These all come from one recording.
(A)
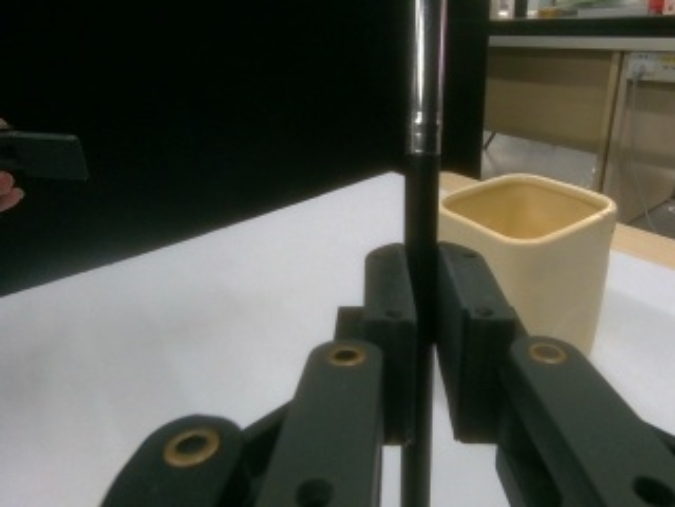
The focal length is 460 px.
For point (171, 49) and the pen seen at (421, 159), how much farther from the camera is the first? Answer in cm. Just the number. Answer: 56
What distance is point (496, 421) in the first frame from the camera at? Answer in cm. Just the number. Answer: 8
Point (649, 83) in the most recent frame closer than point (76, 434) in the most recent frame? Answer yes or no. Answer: No.
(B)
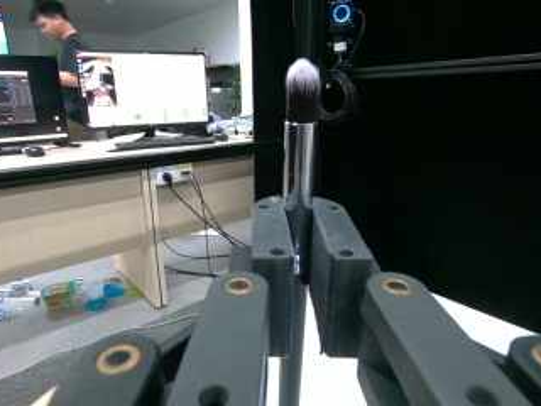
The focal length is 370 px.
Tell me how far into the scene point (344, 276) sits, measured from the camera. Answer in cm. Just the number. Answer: 8
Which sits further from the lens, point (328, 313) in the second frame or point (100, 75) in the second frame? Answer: point (100, 75) in the second frame
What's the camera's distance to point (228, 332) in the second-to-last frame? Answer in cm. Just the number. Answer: 36
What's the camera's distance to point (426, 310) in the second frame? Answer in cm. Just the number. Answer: 6
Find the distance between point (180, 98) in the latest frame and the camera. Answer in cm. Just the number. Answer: 144
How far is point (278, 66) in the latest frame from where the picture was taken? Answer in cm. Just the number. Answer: 116
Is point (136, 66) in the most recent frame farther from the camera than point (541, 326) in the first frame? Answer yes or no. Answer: Yes.
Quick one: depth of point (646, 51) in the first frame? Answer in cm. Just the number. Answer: 131
